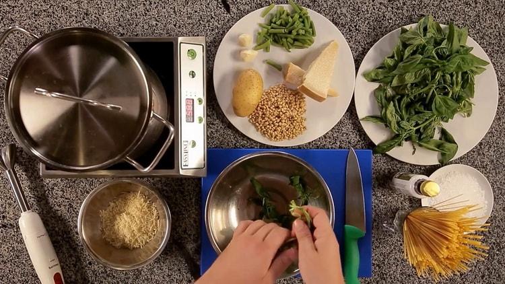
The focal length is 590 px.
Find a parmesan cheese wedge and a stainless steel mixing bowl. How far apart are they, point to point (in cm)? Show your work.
Parmesan cheese wedge: at (320, 74), depth ≈ 117.7 cm
Stainless steel mixing bowl: at (242, 190), depth ≈ 119.5 cm
Difference in the image plane ≈ 28.3 cm
Depth difference = 119.5 - 117.7 = 1.8 cm
Distance = √(difference in the image plane² + depth difference²) = √(28.3² + 1.8²) = 28.4 cm
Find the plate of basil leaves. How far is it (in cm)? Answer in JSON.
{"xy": [425, 93], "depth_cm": 118.1}
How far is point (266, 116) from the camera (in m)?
1.19
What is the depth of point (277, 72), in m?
1.22
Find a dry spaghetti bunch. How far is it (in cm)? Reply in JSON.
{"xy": [442, 240], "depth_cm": 109.9}
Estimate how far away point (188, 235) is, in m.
1.22
